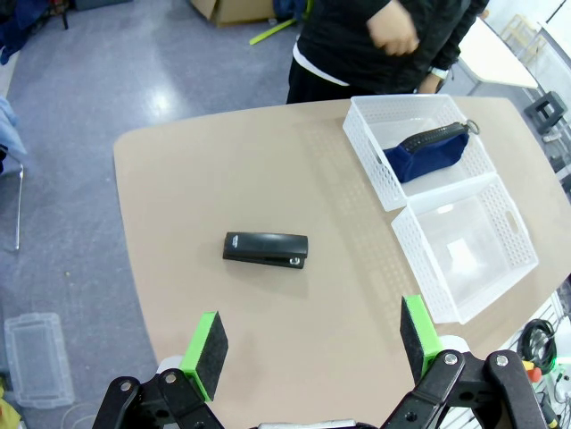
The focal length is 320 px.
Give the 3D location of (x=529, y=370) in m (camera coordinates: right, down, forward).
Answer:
(0.594, 0.368, 0.570)

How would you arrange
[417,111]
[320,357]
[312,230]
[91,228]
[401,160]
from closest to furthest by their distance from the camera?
[320,357] → [312,230] → [401,160] → [417,111] → [91,228]

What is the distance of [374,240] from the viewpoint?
531mm

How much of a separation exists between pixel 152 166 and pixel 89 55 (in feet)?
6.188

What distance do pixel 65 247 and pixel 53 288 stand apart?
19.4 cm

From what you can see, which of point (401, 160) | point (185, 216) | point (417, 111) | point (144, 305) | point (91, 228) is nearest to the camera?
point (144, 305)

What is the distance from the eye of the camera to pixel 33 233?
3.883ft

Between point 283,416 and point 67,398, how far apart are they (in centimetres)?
114.5

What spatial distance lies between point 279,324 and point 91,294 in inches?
43.16

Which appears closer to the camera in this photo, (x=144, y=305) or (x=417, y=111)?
(x=144, y=305)

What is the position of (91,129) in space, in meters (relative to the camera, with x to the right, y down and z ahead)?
(-1.040, -0.482, 1.468)

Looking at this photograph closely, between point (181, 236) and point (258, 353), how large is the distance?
199 mm

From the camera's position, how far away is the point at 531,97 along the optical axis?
2863 mm

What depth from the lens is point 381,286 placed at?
50.0cm

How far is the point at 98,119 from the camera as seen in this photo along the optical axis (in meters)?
1.502

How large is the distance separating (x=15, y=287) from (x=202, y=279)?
1284 millimetres

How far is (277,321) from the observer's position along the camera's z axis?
1.446 ft

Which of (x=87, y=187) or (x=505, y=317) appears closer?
(x=505, y=317)

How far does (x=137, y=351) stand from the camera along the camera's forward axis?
1125mm

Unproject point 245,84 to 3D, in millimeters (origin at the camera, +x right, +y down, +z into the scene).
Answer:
(-243, -807, 1817)

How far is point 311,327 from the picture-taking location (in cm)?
44.8

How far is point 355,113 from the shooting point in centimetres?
54.9

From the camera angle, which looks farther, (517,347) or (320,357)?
(517,347)
